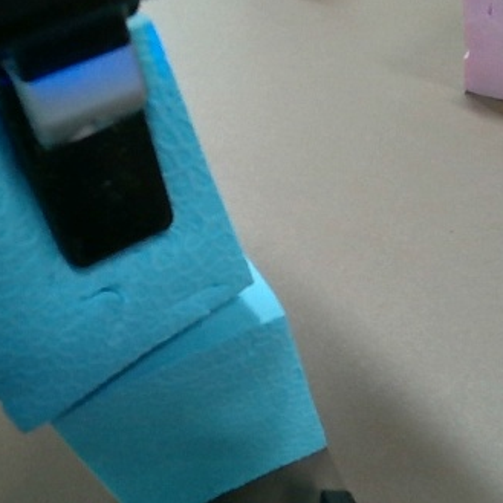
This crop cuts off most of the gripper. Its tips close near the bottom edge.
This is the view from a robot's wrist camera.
<question>Give me the fingertip distance to the sky-blue block at column 211, row 413. A rough figure will do.</question>
<answer>Around 4 cm to the sky-blue block at column 211, row 413.</answer>
